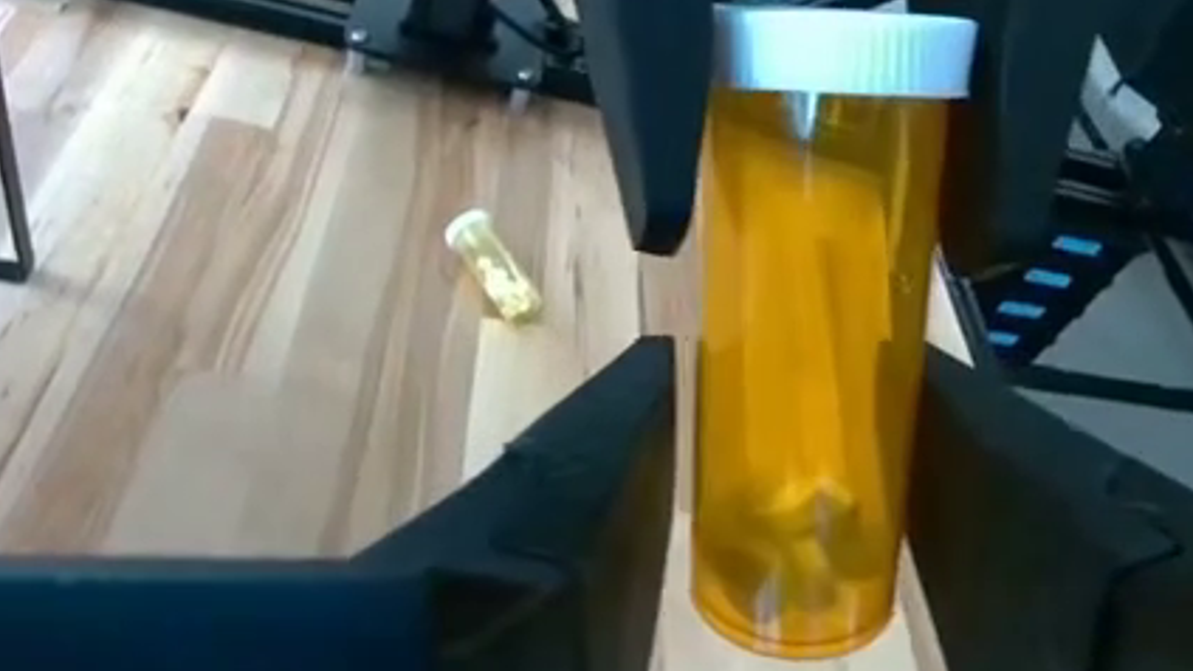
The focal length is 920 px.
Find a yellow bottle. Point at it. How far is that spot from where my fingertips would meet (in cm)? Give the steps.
Where the fingertips would meet: at (798, 384), depth ~ 11.0 cm
Yellow bottle: at (841, 80), depth ~ 8.3 cm
Ahead = object depth - fingertip depth = 8.3 - 11.0 = -2.7 cm
Right of the fingertips ~ 0.2 cm
Down from the fingertips ~ -3.2 cm
Distance = sqrt(ahead**2 + right**2 + down**2) = sqrt((-2.7)**2 + 0.2**2 + (-3.2)**2) = 4.2 cm
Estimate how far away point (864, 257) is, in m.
0.09
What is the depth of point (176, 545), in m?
0.36
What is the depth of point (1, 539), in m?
0.34
